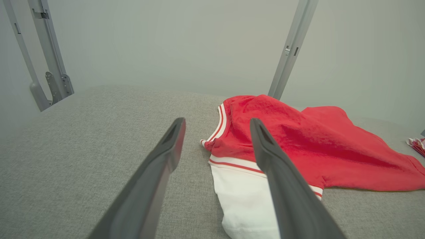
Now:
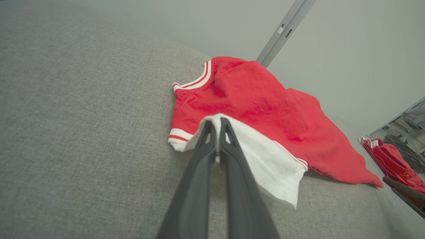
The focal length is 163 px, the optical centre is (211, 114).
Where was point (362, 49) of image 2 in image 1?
[382, 42]
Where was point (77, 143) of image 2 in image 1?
hidden
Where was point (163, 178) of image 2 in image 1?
[191, 227]
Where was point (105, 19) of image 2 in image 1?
[134, 93]
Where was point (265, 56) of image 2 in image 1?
[280, 77]
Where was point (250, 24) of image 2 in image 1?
[256, 55]
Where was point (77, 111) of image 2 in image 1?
[121, 178]
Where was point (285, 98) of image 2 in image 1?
[296, 126]
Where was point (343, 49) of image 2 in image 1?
[360, 49]
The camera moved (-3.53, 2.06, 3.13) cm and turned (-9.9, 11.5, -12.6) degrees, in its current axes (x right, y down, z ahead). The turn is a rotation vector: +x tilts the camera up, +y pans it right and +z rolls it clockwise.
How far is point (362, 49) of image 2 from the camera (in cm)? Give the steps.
Same point in image 1: (382, 42)
Lens distortion: too large to triangulate
Estimated depth ≈ 71.3 cm
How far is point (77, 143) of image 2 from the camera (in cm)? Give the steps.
Same point in image 1: hidden, so can't triangulate
Estimated depth ≈ 13.7 cm
